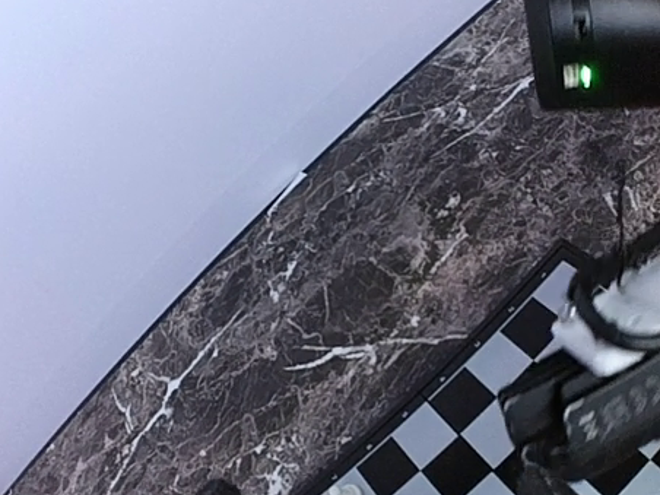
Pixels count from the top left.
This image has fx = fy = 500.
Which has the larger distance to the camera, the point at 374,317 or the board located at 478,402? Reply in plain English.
Seen from the camera, of the point at 374,317 and the board located at 478,402 the further one is the point at 374,317.
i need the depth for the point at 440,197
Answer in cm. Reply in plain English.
The point at 440,197 has a depth from the camera of 41.4 cm.
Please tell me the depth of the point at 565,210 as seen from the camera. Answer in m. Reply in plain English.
Seen from the camera, the point at 565,210 lies at a depth of 0.343 m.
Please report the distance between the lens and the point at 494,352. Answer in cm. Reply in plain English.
The point at 494,352 appears at a camera distance of 29.8 cm.
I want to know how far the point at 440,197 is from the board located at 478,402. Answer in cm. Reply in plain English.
The distance of the point at 440,197 from the board located at 478,402 is about 18.7 cm.
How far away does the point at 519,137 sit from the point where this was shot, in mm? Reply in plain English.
The range from the camera to the point at 519,137 is 405 mm.
